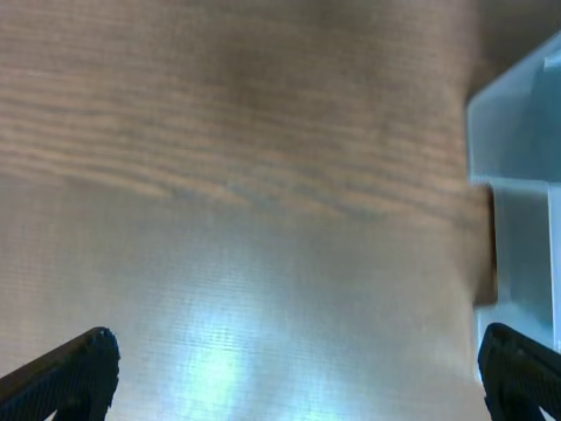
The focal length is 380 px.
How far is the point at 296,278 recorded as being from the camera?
0.960 ft

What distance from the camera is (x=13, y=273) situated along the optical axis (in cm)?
28.4

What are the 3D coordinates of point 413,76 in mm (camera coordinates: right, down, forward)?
(103, -104, 291)

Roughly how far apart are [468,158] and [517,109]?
0.229 feet

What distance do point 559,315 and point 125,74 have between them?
31.3cm

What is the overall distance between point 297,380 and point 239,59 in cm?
25.1

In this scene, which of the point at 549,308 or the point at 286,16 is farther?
the point at 286,16

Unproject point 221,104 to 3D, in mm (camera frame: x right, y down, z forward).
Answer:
(-44, -79, 286)

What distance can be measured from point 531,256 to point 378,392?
15.5cm

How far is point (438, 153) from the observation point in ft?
0.964

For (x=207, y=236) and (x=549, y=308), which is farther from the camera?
(x=207, y=236)

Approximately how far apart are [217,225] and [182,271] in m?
0.044

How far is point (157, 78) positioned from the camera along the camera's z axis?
28.3cm

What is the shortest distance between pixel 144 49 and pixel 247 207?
0.139m

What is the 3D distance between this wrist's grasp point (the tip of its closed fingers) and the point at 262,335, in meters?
0.208

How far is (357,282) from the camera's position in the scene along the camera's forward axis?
0.295m

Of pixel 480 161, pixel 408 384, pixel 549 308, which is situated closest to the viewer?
pixel 549 308

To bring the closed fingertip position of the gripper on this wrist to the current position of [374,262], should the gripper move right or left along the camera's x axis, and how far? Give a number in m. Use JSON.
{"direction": "right", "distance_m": 0.072}

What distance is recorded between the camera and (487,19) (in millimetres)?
292

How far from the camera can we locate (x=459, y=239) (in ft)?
0.974

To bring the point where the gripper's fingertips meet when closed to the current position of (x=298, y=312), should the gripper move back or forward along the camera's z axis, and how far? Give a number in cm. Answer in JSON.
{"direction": "forward", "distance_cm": 19.8}

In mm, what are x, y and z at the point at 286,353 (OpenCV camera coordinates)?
(5, 111, 294)

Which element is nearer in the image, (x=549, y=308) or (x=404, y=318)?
(x=549, y=308)

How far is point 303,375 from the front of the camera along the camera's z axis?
295mm

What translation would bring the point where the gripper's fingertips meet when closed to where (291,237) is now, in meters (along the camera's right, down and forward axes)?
(0.007, -0.013, 0.196)

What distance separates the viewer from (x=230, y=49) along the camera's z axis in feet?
0.935

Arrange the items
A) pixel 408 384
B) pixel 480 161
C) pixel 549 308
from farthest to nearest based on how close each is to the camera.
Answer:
pixel 408 384 > pixel 480 161 > pixel 549 308
